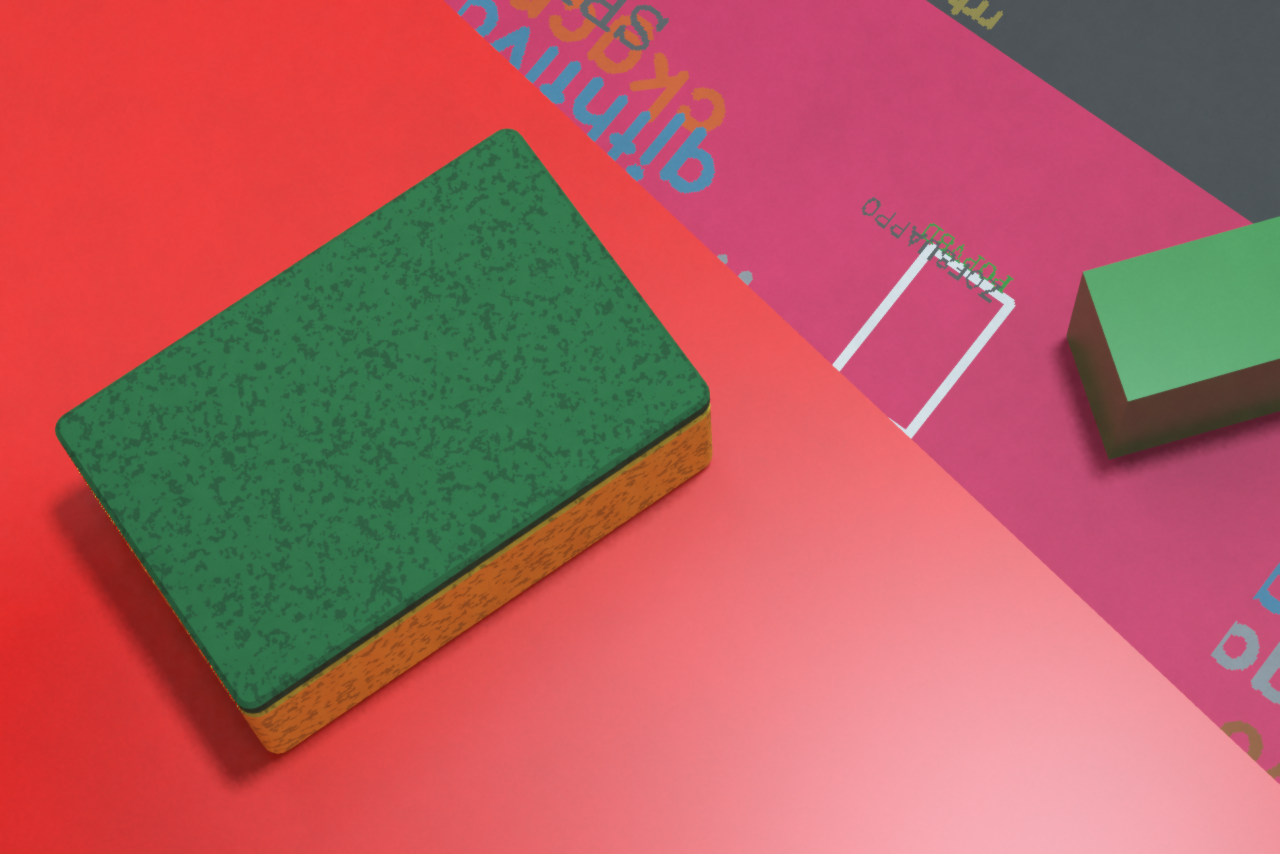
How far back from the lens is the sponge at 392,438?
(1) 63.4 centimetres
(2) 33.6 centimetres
1
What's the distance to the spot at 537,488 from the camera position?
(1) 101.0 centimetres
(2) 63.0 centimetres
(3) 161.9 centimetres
2
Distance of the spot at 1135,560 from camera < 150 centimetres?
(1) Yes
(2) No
1
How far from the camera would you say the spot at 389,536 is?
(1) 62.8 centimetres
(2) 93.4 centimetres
1
